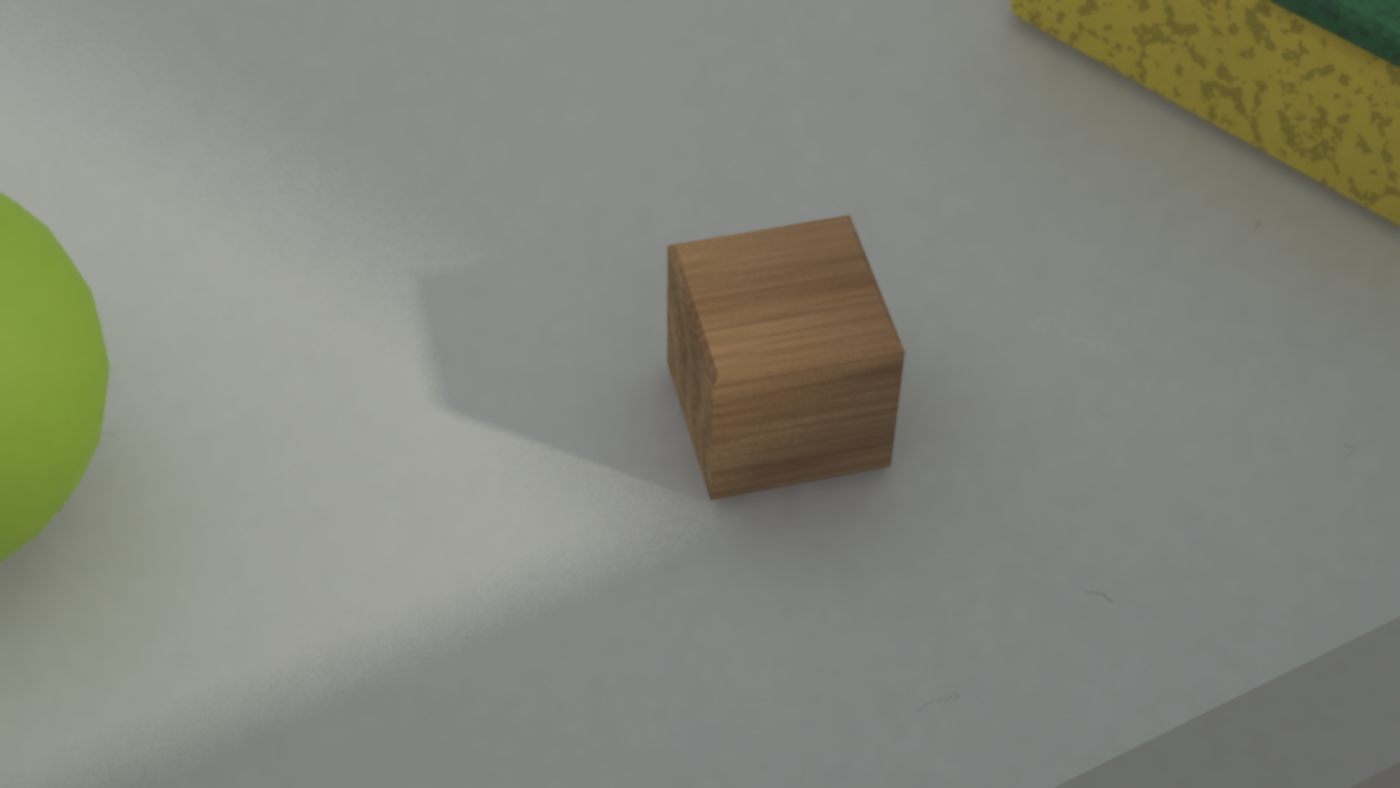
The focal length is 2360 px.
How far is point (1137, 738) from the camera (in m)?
0.32
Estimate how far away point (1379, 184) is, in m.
0.38
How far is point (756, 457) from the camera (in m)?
0.34
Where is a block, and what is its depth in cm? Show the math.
Pixel: (782, 356)
Edge pixels: (762, 229), (809, 481)
Size in pixels = √((809 - 762)² + (481 - 229)²) = 256 px
Physical size ≈ 3.7 cm
Depth = focal length × physical size / size in pixels = 2360 × 3.7 / 256 = 34.1 cm
